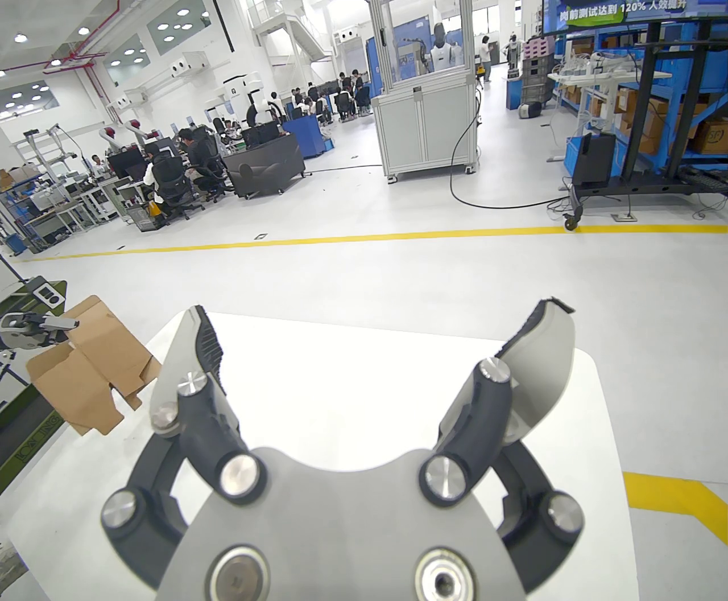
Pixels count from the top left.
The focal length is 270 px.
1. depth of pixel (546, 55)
About 12.1 ft.
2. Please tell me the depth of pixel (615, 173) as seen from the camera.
About 5.9 ft.
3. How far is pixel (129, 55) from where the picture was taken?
About 15.2 ft.
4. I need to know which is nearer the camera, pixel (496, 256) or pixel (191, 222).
Pixel (496, 256).
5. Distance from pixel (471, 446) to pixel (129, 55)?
About 25.0 ft.
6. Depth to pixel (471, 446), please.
About 0.2 ft.
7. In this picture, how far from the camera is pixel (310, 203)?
About 10.2 ft.
